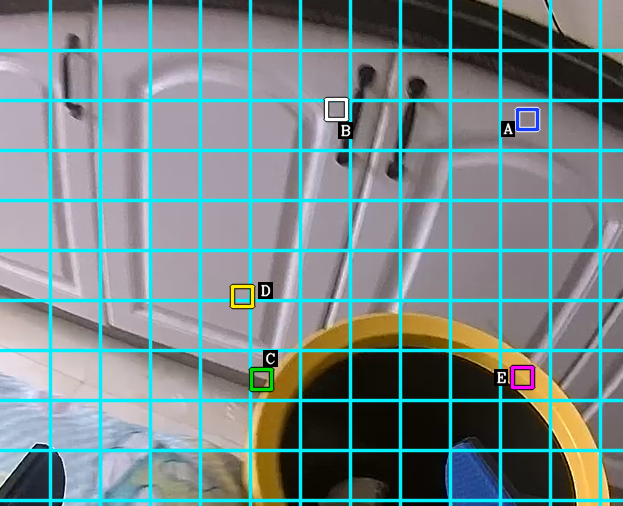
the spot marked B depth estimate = 54.1 cm
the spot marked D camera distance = 72.5 cm
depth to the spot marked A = 48.6 cm
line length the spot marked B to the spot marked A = 22.4 cm
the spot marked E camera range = 35.7 cm
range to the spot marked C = 85.7 cm
